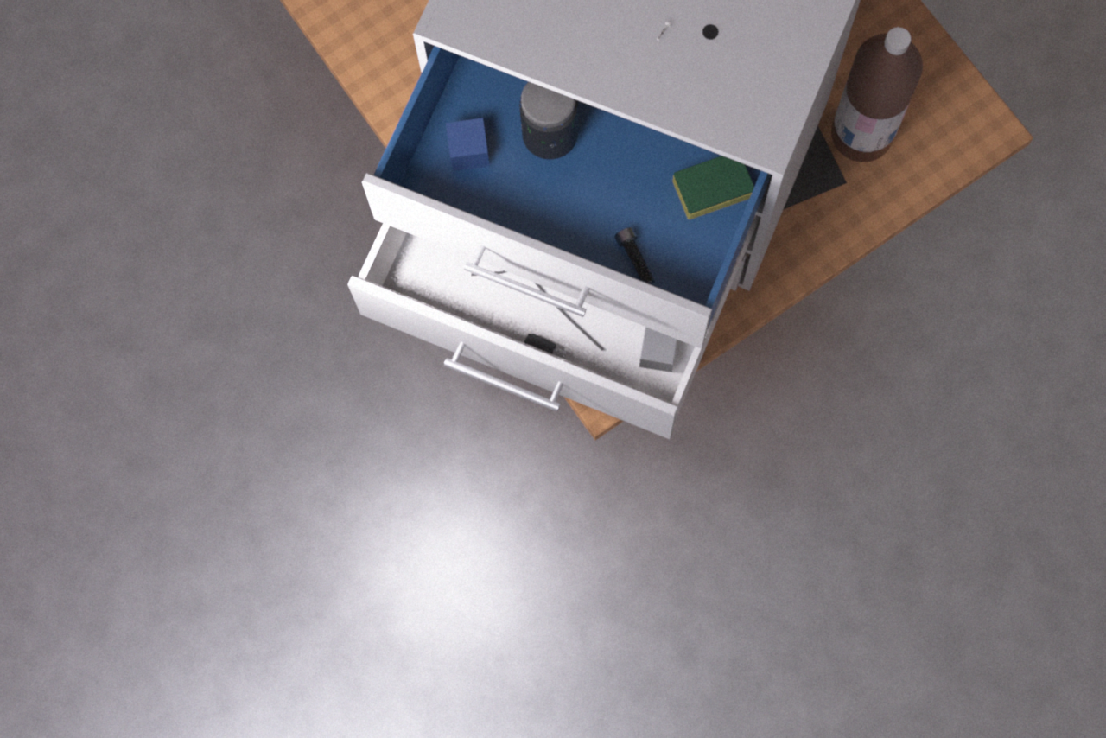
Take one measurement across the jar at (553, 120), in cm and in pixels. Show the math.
Actual size ≈ 6.6 cm
Edge pixels: (521, 120), (577, 120)
Apparent size = 577 - 521 = 56 px
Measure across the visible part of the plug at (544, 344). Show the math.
Actual size ≈ 5.4 cm
Edge pixels: (526, 337), (565, 353)
Apparent size = √((565 - 526)² + (353 - 337)²) = 42 px
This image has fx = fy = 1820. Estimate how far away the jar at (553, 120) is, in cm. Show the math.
Distance from the camera = focal length · actual size / apparent size = 1820 · 6.6 / 56 = 214.5 cm
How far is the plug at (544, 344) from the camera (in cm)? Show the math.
Distance from the camera = focal length · actual size / apparent size = 1820 · 5.4 / 42 = 234.0 cm
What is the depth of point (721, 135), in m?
2.10
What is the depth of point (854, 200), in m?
2.55
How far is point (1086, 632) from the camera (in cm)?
310.5
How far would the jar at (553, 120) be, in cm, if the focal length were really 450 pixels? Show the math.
Distance from the camera = focal length · actual size / apparent size = 450 · 6.6 / 56 = 53.0 cm
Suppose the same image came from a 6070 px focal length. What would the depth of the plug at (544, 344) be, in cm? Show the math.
Distance from the camera = focal length · actual size / apparent size = 6070 · 5.4 / 42 = 780.4 cm
